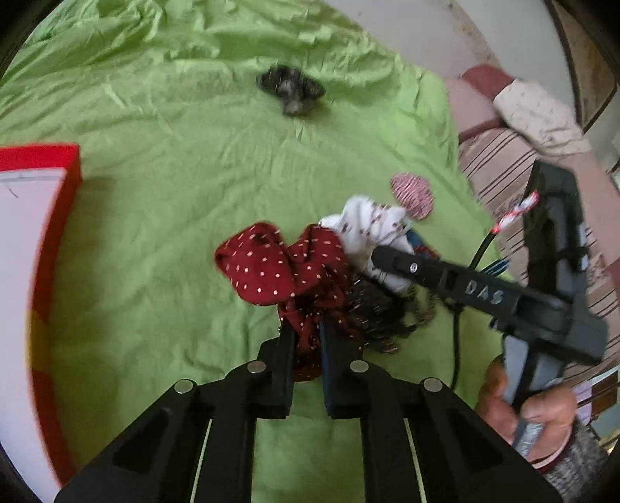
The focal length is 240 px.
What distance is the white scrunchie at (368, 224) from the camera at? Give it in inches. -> 6.3 inches
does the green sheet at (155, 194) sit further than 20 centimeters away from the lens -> no
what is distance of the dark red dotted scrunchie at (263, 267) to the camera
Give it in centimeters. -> 10.7 centimeters
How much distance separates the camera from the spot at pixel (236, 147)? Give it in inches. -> 7.6 inches
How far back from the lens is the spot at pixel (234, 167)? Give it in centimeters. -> 17.9 centimeters
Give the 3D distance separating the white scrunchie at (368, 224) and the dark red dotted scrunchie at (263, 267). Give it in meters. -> 0.086 meters
